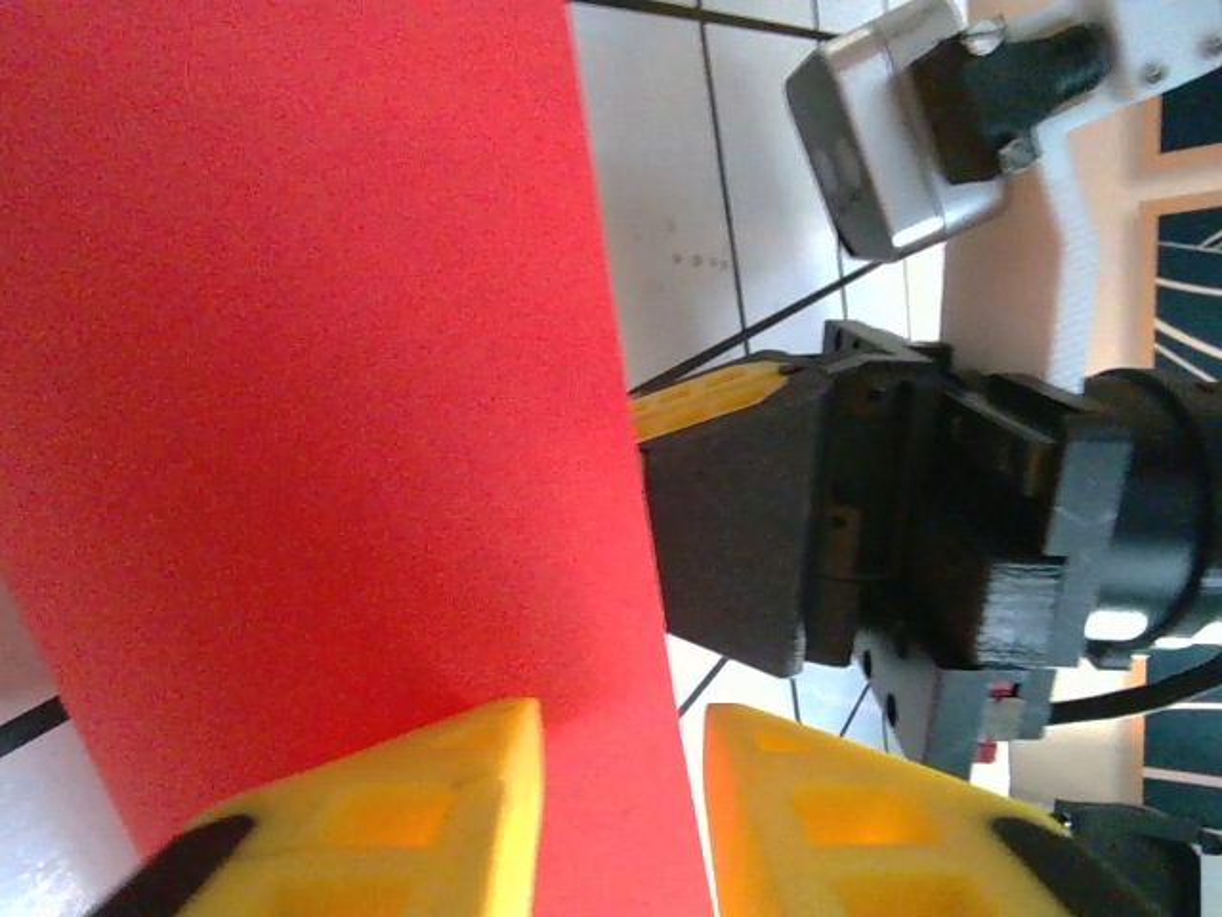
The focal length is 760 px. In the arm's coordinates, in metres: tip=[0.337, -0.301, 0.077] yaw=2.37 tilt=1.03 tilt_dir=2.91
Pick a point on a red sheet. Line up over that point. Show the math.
Red sheet: at (319, 486)
Spot straight below the gripper: (575, 726)
Offset right in the picture ≈ -0.031 m
Offset up in the picture ≈ 0.032 m
Picture right, in the arm's axes = (cos(yaw), sin(yaw)) = (cos(2.37), sin(2.37)) = (-0.717, 0.697)
Picture up, in the arm's axes = (-sin(yaw), cos(yaw)) = (-0.697, -0.717)
Move = offset right × picture right + offset up × picture up = -0.031 × (-0.717, 0.697) + 0.032 × (-0.697, -0.717) = (0.000, -0.045) m
Target = tip + move = (0.337, -0.301) + (0.000, -0.045) = (0.337, -0.346) m
Distance to move = √(0.000² + (-0.045)²) = 0.045 m
Lined up already (within 0.02 m)? 0.045 ≥ 0.02, so no
